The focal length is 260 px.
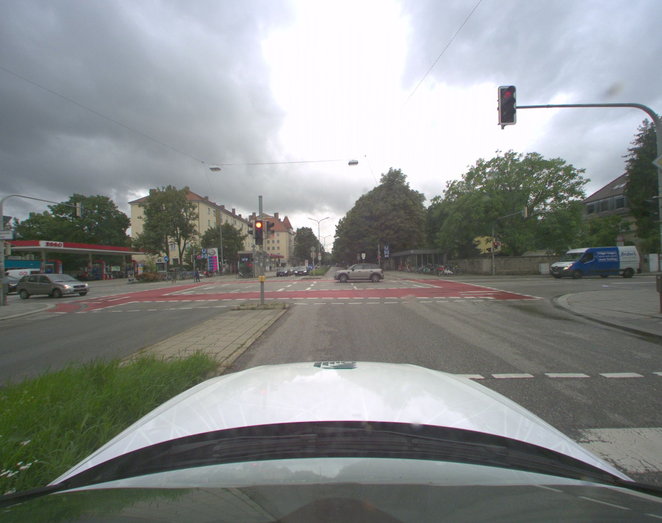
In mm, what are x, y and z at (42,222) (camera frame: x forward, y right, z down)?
(62706, -69200, -9270)

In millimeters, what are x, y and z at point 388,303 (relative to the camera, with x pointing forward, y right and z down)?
(10003, 2211, 1594)

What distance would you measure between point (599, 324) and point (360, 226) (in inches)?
1628

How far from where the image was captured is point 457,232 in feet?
91.9

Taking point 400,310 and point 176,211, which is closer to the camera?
point 400,310

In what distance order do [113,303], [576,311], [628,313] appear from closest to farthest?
[628,313], [576,311], [113,303]

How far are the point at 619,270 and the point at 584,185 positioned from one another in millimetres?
9700

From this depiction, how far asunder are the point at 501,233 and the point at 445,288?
22372 millimetres

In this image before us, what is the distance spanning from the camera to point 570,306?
846 centimetres

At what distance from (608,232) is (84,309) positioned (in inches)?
2020

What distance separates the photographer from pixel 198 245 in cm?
5368

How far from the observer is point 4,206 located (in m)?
12.8

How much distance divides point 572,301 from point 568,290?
5039mm

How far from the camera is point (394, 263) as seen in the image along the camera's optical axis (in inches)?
1846

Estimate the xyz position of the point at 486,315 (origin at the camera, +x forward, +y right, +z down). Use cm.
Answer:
(747, 449, 153)

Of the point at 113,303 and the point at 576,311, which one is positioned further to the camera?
the point at 113,303

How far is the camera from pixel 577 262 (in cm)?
2009

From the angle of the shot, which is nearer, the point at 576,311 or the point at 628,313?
the point at 628,313

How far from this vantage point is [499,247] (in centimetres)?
2502

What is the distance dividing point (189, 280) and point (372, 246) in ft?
94.6

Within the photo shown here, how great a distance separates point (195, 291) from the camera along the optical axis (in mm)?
17495

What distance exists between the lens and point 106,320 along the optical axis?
837 centimetres

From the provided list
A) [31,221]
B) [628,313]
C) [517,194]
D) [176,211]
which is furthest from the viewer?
[31,221]
